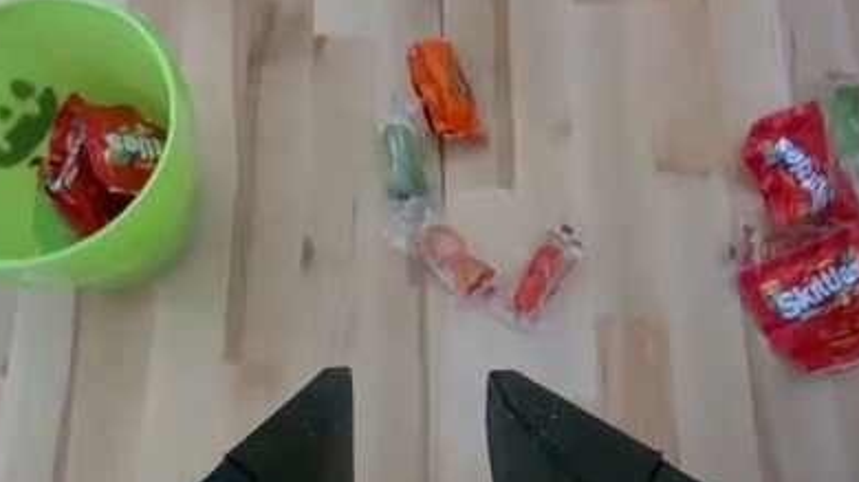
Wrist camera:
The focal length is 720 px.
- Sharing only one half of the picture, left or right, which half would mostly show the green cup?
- left
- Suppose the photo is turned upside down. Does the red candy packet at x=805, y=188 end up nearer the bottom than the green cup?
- no
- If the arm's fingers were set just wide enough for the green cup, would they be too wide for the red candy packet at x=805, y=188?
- yes
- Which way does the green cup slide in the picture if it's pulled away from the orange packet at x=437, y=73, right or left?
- left
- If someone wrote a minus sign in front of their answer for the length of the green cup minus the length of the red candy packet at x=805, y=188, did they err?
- yes
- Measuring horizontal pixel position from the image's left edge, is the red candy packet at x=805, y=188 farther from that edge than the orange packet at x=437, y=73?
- yes
